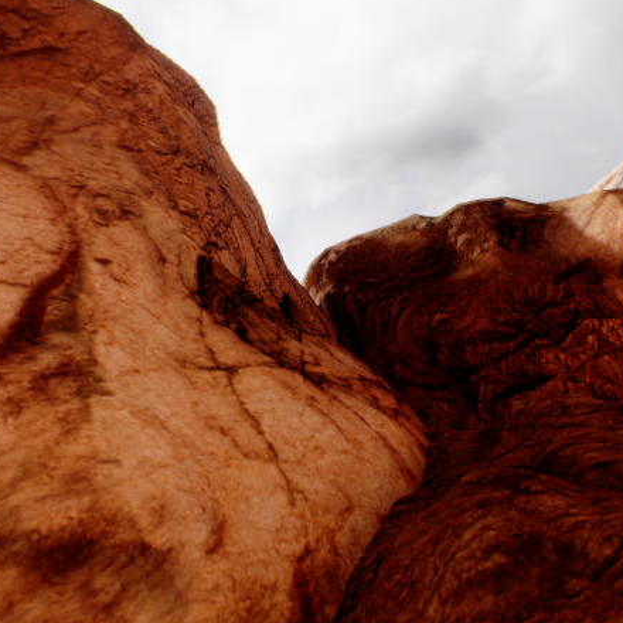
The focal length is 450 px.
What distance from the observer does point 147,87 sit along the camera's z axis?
10690 mm

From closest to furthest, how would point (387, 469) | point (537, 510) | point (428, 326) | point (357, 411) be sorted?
point (537, 510)
point (387, 469)
point (357, 411)
point (428, 326)

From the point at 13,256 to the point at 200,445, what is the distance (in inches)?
131

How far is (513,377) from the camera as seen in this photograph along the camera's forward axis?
16.4 m

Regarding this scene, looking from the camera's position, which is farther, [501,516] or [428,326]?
[428,326]

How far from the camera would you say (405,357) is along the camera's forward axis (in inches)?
714

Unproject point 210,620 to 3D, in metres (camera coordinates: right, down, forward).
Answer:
(-0.91, 2.76, 4.12)

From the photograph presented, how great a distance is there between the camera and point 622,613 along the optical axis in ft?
8.98

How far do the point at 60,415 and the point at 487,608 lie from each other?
413 cm

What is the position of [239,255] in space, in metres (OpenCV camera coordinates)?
(-1.67, -1.31, 10.42)

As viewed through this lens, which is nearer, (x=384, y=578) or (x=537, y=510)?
(x=537, y=510)

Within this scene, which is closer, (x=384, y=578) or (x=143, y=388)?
(x=384, y=578)

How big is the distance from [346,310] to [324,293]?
4.77 feet

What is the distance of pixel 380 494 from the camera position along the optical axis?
20.3ft

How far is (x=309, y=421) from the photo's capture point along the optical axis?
6542mm

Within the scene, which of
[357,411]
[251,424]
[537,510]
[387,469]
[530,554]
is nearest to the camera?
[530,554]

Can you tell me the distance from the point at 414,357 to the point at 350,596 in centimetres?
1364

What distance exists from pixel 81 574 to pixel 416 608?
9.41 feet

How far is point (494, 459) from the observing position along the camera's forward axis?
5.47 m

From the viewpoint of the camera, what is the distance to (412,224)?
21.2 metres

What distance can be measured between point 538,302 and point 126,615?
53.6 ft

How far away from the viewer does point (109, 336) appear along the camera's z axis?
5758 mm

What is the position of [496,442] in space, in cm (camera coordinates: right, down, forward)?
(262, 185, 660)
